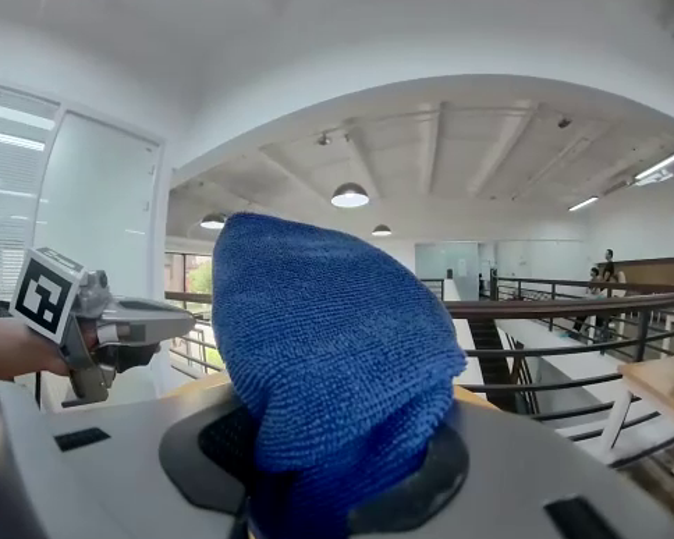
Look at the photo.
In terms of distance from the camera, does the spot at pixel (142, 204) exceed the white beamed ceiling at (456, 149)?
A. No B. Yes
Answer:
A
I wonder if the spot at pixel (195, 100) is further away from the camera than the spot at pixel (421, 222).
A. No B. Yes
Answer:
A
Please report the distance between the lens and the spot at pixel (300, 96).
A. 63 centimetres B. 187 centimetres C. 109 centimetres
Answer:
C
